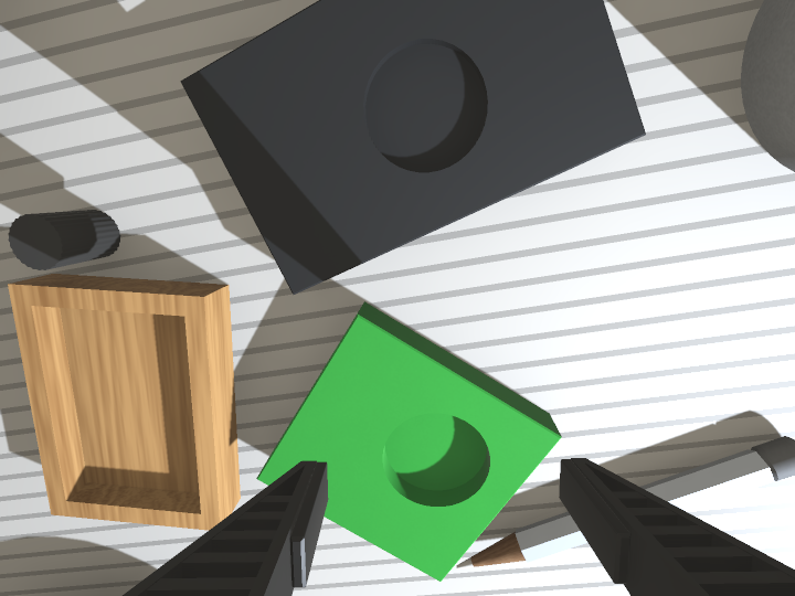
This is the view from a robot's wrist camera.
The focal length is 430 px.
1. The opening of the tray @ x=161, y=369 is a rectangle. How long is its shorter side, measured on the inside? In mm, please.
~48 mm
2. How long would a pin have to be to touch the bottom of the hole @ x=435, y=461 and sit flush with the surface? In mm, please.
~8 mm
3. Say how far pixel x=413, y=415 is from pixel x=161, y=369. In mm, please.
~85 mm
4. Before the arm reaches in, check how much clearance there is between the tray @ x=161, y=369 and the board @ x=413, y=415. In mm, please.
~12 mm
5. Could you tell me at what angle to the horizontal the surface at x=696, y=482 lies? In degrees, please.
~60°
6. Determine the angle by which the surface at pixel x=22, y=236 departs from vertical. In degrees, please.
~90°
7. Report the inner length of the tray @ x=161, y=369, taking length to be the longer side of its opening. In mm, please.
~70 mm
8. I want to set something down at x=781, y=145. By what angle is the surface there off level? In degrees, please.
~85°
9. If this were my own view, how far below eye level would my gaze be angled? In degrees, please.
~75°
